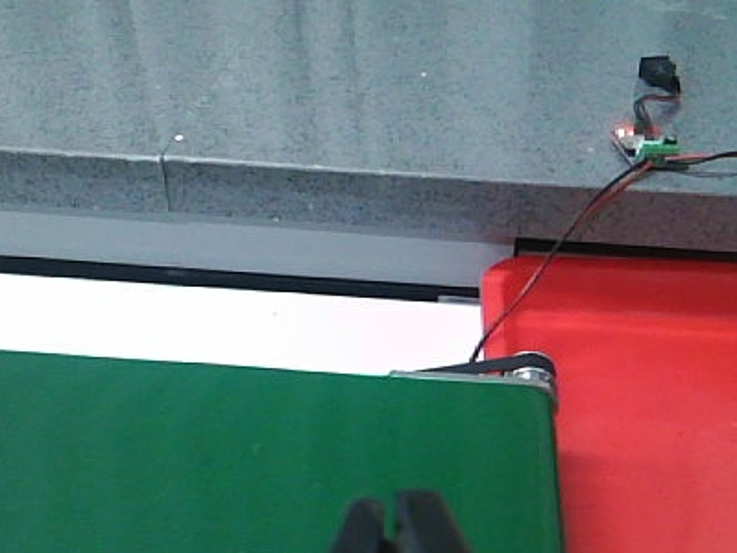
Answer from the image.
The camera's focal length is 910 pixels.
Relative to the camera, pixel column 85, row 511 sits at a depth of 35.7 cm.
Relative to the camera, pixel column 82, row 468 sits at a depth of 37.6 cm.
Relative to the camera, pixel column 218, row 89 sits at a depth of 64.8 cm.
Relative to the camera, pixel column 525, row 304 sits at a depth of 58.2 cm.
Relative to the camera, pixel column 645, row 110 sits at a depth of 60.7 cm.
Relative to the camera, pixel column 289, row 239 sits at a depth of 59.5 cm.
